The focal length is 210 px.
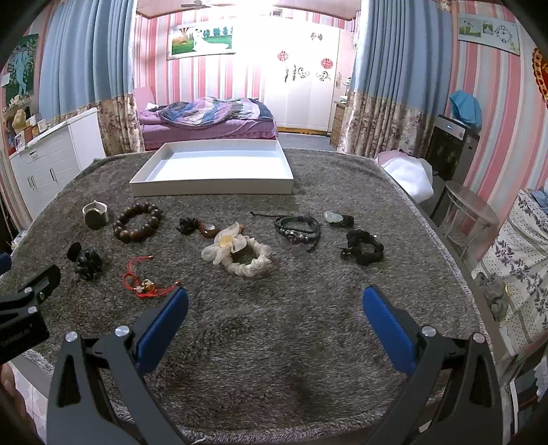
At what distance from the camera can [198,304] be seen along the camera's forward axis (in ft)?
0.70

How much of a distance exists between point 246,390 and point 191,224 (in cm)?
23.9

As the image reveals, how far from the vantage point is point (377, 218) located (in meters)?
0.37

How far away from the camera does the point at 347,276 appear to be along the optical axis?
25.9cm

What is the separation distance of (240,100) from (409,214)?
11.380 ft

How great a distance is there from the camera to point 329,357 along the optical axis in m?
0.18

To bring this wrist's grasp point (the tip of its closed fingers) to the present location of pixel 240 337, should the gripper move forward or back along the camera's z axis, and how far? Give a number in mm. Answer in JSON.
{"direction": "forward", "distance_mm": 59}

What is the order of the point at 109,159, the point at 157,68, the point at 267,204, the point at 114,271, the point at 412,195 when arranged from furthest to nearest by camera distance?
1. the point at 157,68
2. the point at 412,195
3. the point at 109,159
4. the point at 267,204
5. the point at 114,271

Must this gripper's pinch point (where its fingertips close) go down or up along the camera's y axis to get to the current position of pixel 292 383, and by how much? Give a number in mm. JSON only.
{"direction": "down", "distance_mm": 110}

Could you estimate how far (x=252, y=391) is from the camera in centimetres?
14.5

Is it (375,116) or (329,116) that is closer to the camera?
(375,116)

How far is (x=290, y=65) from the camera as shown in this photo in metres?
2.78

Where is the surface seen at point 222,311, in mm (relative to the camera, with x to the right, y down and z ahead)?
(-57, 95, 212)

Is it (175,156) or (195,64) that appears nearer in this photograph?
(175,156)

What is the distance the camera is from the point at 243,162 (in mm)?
506

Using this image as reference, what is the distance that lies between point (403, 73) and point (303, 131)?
8.118 feet

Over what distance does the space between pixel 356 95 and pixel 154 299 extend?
5.869 feet

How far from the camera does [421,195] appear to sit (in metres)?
1.17

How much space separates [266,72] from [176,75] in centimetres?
177.0

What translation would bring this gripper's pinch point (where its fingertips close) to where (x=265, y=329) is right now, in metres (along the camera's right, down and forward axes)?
(-0.010, 0.071, 0.070)

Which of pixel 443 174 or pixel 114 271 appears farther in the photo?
pixel 443 174

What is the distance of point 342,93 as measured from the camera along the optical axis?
3.10 meters

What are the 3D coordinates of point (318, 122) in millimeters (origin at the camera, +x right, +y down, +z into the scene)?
(790, -1866, 3463)

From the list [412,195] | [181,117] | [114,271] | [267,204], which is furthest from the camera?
[181,117]

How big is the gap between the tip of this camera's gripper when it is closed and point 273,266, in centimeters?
13.8

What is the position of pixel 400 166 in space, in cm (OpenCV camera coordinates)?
(91.5, -42.4, 129.1)

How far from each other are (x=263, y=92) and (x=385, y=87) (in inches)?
94.35
